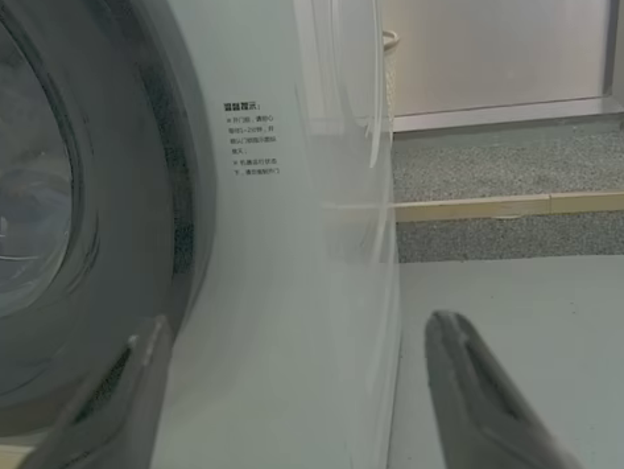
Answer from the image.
does the surface at [242, 105] exceed 30cm in distance from the camera
Yes
From where this photo was taken, how far away is the surface at [160, 4]? Round it.
37cm
What's the length of the vector from the surface at [242, 105] to the surface at [186, 423]? Round it.
27cm
Which one is farther, camera-wise: the surface at [468, 5] or the surface at [108, 307]?
The surface at [468, 5]
farther from camera: the surface at [480, 256] or the surface at [186, 423]?
The surface at [480, 256]
Work out how far the surface at [556, 106] is from the camera's viewpoint. Round it.
130cm
Not the pixel distance, the real one: how far is the surface at [160, 4] from the surface at [468, 5]? Round it.
100cm
